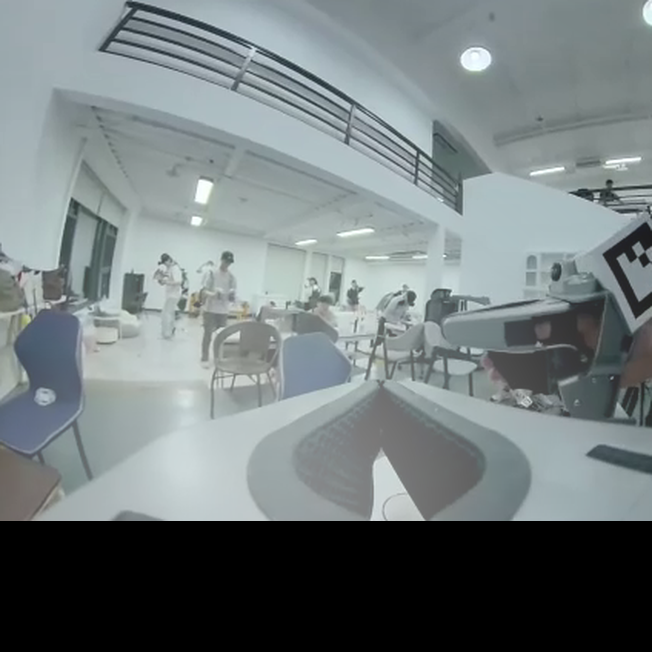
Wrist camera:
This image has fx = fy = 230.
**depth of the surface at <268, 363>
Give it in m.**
2.07 m.

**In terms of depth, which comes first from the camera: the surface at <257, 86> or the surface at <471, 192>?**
The surface at <257, 86>.

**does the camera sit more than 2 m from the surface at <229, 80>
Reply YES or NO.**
YES.

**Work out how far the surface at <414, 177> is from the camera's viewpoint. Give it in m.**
4.28 m.

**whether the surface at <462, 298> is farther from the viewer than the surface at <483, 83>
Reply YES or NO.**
NO.

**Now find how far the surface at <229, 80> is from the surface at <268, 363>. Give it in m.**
3.25 m.

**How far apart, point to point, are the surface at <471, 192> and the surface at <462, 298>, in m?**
3.06 m.

